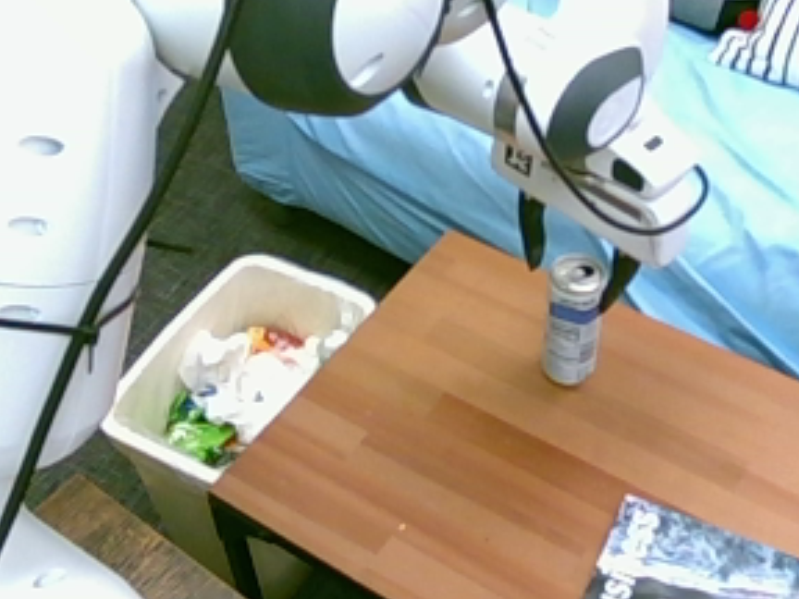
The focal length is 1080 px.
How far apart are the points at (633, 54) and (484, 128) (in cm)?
12.2
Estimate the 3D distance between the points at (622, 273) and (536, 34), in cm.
27.3
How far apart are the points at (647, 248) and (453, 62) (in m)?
0.247
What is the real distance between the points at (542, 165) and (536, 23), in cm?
19.5
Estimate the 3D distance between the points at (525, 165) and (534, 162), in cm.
1.2
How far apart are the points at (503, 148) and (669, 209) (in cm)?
18.0
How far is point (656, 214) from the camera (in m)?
0.888
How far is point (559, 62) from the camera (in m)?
0.766
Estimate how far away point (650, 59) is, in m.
0.837
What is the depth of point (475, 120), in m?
0.817
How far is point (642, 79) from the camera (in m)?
0.808
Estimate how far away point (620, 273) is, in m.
0.978
